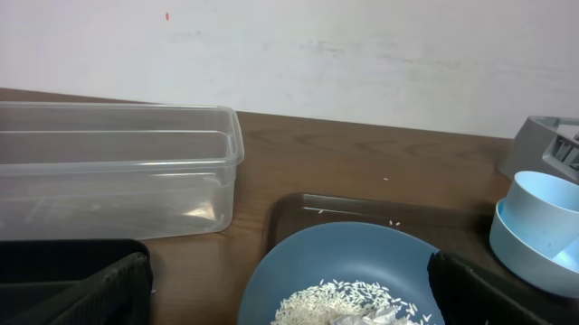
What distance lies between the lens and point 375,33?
20.89 inches

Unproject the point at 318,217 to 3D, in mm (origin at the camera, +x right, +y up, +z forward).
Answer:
(33, -67, 365)

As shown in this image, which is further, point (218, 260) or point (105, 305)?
point (218, 260)

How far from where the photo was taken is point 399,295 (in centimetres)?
27.9

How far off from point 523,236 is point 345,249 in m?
0.190

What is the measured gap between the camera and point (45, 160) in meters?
0.360

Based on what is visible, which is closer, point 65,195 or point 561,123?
point 65,195

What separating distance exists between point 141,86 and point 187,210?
0.399 metres

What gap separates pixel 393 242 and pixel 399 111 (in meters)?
0.384

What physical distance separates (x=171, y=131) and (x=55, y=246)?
0.175m

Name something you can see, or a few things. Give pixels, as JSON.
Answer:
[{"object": "clear tub", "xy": [118, 168]}]

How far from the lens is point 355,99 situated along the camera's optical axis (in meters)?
0.595

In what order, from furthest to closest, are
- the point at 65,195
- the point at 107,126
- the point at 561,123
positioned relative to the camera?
the point at 561,123
the point at 107,126
the point at 65,195

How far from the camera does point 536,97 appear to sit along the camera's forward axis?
1.953 ft

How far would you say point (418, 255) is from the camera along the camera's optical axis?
285 mm

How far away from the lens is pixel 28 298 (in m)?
0.235

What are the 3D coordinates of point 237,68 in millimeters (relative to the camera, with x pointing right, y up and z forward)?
(-104, 181, 560)

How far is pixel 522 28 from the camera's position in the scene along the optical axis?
1.730ft
